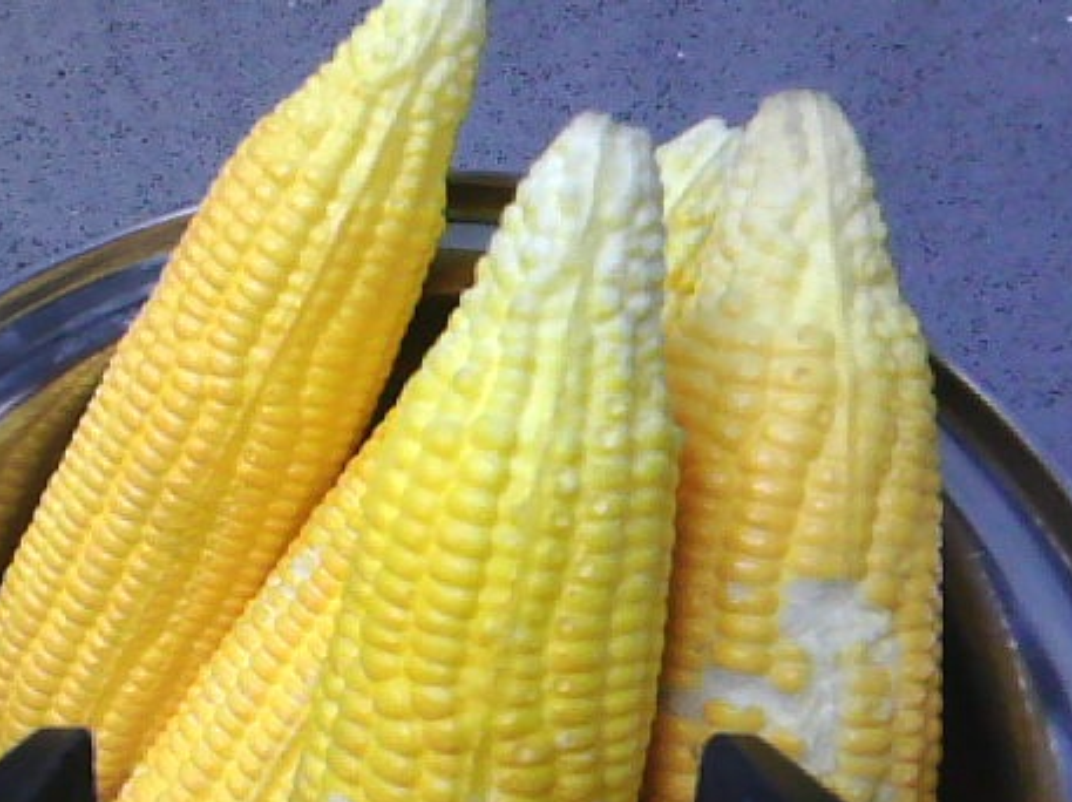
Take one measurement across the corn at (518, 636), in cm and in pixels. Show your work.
Real size: about 4.3 cm
Opposite edges: (341, 605), (657, 661)
Size in pixels = sqrt((657 - 341)^2 + (661 - 605)^2) = 321 px
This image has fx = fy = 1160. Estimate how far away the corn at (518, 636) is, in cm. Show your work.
Depth = focal length * real size / size in pixels = 1160 * 4.3 / 321 = 15.5 cm
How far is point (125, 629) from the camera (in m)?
0.217
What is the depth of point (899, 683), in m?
0.166
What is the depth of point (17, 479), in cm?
23.5
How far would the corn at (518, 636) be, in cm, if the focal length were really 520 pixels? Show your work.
Depth = focal length * real size / size in pixels = 520 * 4.3 / 321 = 7.0 cm
